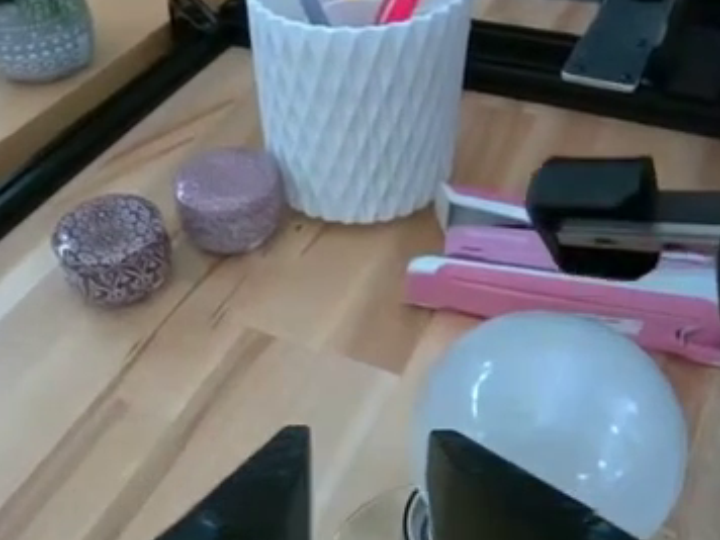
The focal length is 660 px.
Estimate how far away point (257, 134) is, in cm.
48.2
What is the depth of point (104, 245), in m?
0.348
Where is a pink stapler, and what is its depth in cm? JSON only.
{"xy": [492, 278], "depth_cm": 32.9}
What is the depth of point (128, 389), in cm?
33.3
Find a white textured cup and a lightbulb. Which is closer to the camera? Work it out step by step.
White textured cup: pixel (356, 83), depth ≈ 32.6 cm
Lightbulb: pixel (547, 387), depth ≈ 13.3 cm
Comparison: 13.3 < 32.6
Answer: lightbulb
